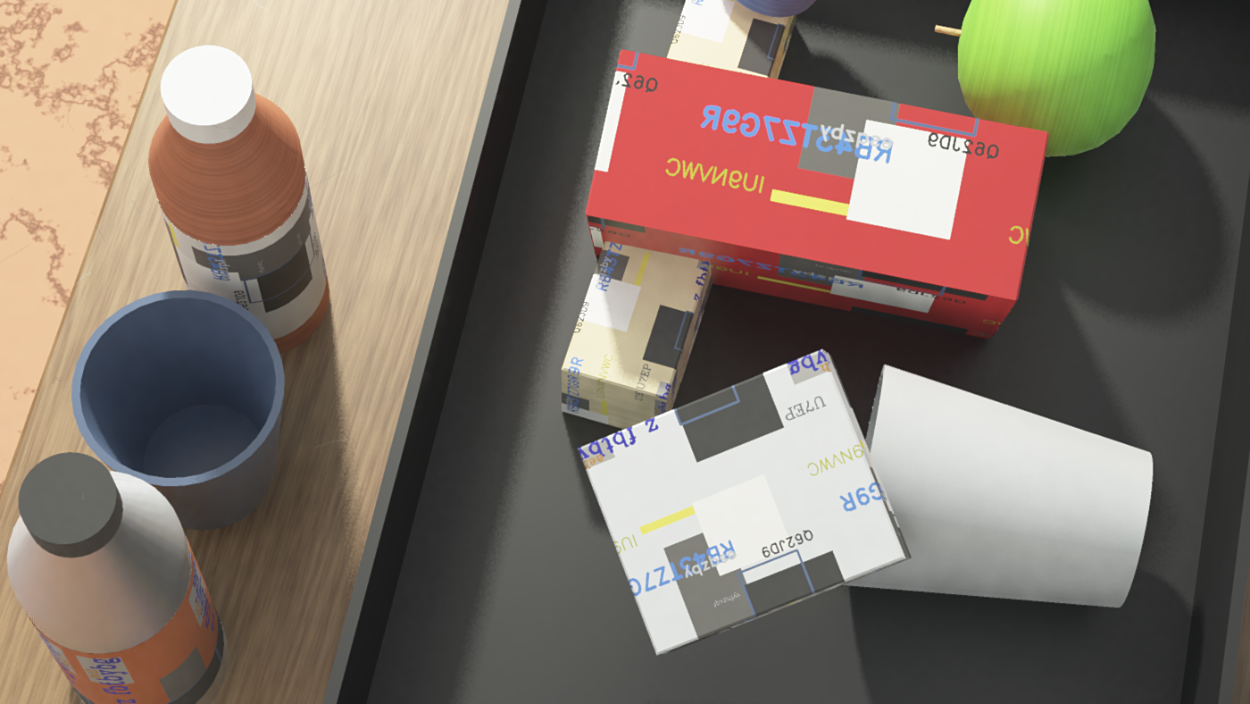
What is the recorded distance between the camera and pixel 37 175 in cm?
174.0

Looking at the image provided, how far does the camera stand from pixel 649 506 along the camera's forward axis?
35.15 inches

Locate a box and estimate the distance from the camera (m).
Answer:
[818, 192], 0.940 m

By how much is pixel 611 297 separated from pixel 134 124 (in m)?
0.218

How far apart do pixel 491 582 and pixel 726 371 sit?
12.3 centimetres

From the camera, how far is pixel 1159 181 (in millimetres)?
1045

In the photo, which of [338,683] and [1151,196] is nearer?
[338,683]

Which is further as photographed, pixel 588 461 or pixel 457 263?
pixel 457 263

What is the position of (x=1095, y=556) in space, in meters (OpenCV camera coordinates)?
(0.165, 0.071, 0.917)

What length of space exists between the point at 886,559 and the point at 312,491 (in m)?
0.235

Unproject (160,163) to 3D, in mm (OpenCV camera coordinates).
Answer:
(-160, -65, 900)

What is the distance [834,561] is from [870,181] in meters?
0.145

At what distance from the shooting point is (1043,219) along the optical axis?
3.404 ft

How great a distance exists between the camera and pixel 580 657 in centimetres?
96.3

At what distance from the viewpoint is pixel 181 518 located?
0.964m

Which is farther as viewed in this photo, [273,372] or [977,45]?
[977,45]

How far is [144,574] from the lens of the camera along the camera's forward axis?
834 mm

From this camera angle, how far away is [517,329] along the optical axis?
3.328ft
